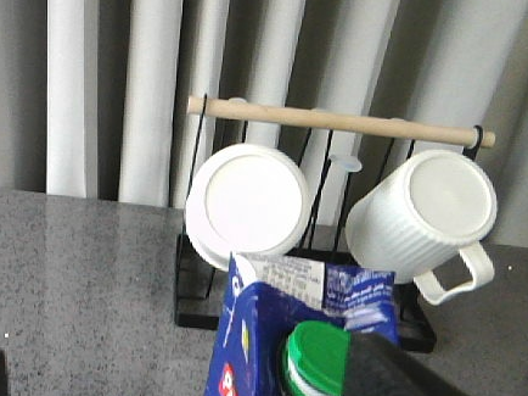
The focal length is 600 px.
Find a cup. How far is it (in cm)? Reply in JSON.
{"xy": [428, 213], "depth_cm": 42.6}
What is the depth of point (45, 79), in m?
0.655
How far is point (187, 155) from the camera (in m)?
0.651
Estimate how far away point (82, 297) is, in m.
0.521
